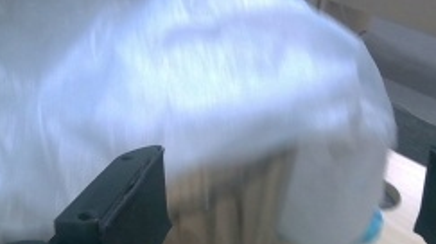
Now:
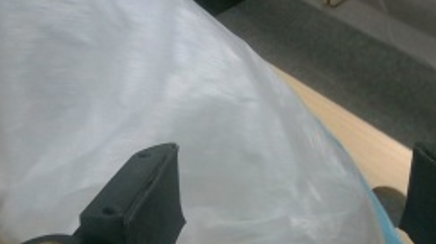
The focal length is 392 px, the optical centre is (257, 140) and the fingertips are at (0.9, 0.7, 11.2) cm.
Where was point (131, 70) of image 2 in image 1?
[211, 4]
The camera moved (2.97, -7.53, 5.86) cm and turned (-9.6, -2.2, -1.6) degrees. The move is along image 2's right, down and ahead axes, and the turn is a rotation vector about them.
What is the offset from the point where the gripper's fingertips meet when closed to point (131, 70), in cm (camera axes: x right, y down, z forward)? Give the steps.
Match in image 1: (211, 4)
Lens distortion: small
Without the rotation = (211, 4) rotated by (9.6, 2.2, 1.6) degrees = (228, -75)
Parallax in y = -75 - 70 = -145 px
Pixels from centre = -75 - 140 = -215 px
Depth = (focal length · move down - pixels from centre · move ahead) / parallax = (392 · (-7.53) - (-215) · 5.86) / (-145) = (-2951.76 - (-1259.9)) / (-145) = -1691.86 / (-145) = 11.7 cm
Right of the camera = (x - centre x) · depth / focal length = (131 - 257) · 11.7 / 392 = -3.8 cm
Down from the camera = (y - centre y) · depth / focal length = (70 - 140) · 11.7 / 392 = -2.1 cm
Offset = (right, down, depth) - fingertips = (-3.8, -2.1, 11.7) - (0.9, 0.7, 11.2) = (-4.7, -2.8, 0.5) cm
Between the fingers? no
